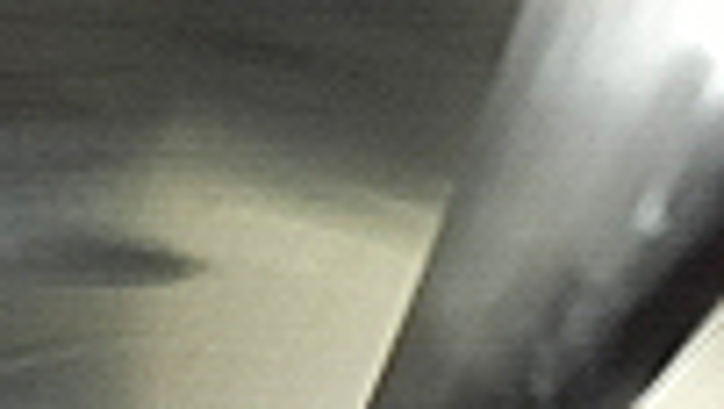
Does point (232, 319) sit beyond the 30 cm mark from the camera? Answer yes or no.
No
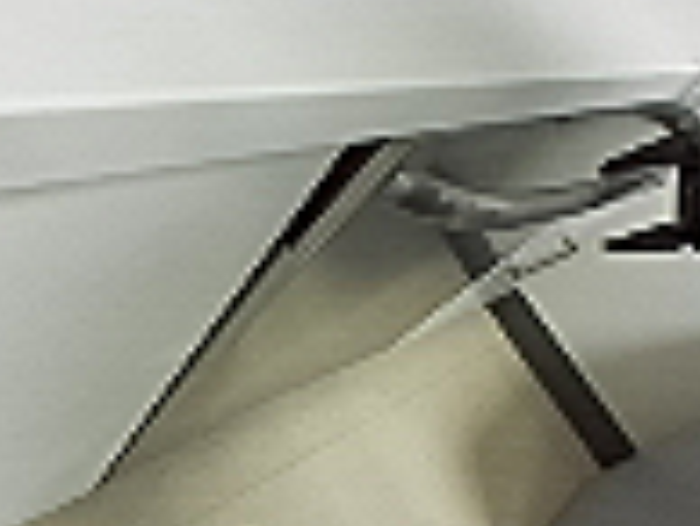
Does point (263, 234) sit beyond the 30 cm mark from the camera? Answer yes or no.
Yes
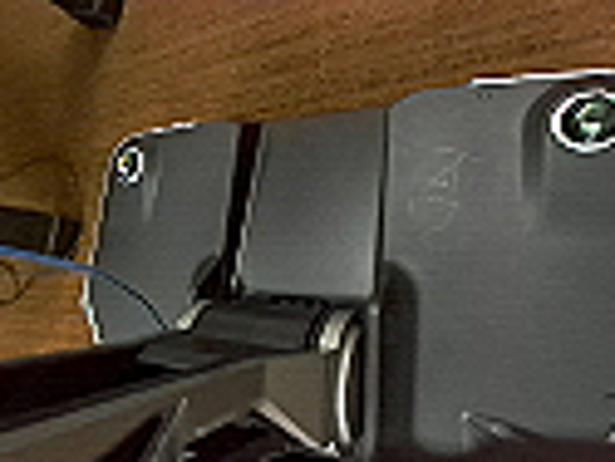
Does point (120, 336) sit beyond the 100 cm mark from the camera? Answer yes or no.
No
